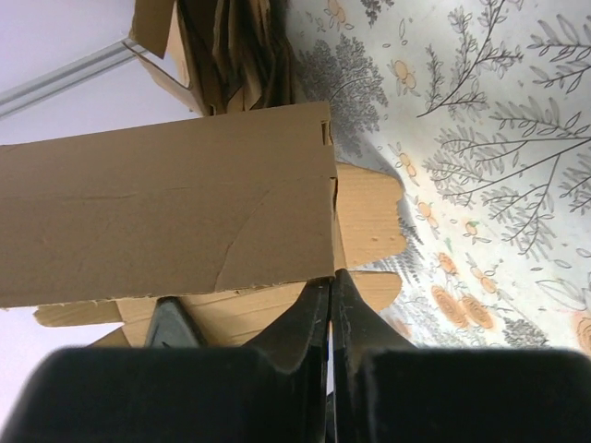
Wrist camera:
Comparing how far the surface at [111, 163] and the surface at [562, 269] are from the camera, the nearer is the surface at [562, 269].
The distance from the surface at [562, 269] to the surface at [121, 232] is 0.180 m.
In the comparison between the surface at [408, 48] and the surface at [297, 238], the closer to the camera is the surface at [297, 238].
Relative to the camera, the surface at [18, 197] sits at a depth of 0.174 m.
